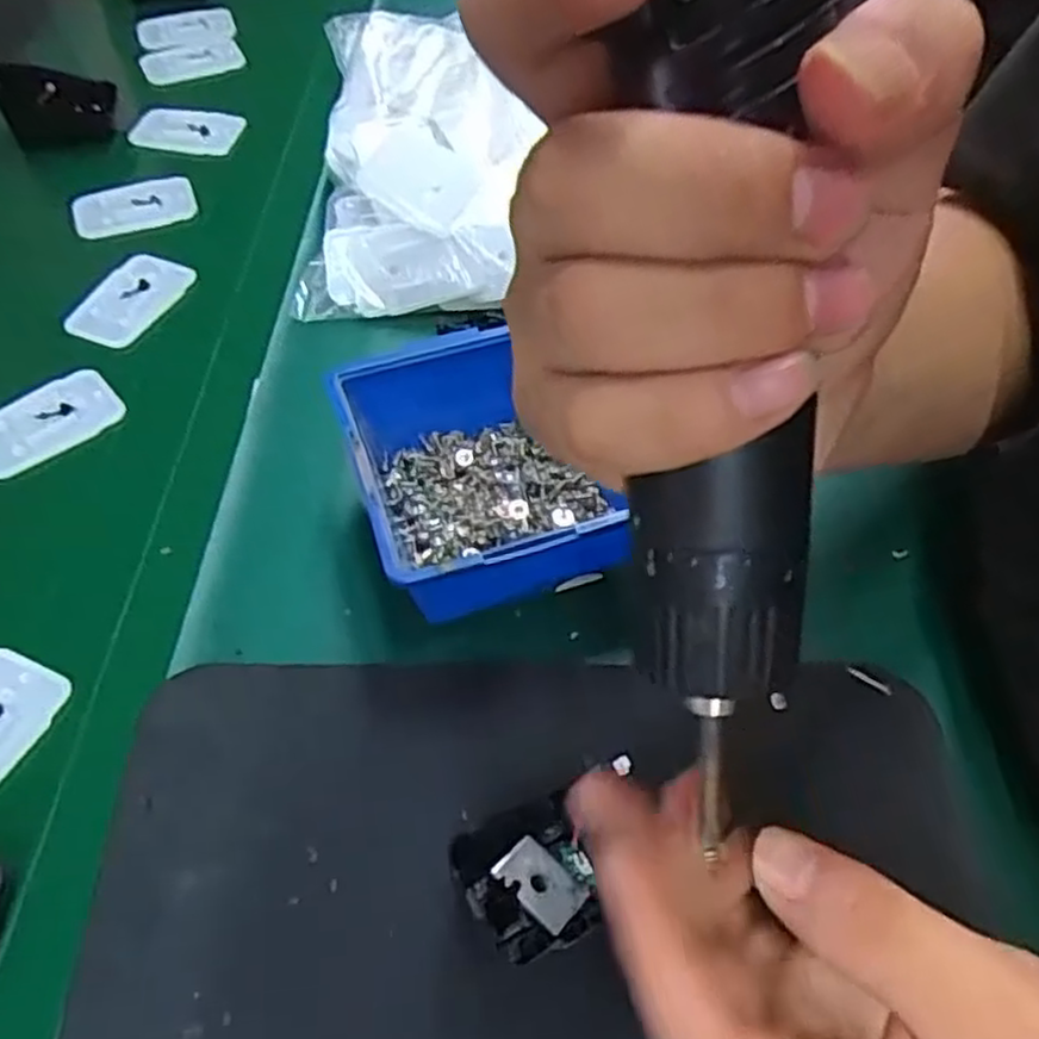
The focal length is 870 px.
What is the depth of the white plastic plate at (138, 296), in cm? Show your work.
Edge pixels: (89, 342), (170, 261)
Real size ≈ 6.3 cm
Apparent size = √((170 − 89)² + (342 − 261)²) = 115 px
Depth = focal length × real size ÷ apparent size = 870 × 6.3 ÷ 115 = 47.7 cm
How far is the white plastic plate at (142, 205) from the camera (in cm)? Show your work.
Edge pixels: (72, 222), (195, 195)
Real size ≈ 7.6 cm
Apparent size = √((195 − 72)² + (222 − 195)²) = 126 px
Depth = focal length × real size ÷ apparent size = 870 × 7.6 ÷ 126 = 52.5 cm
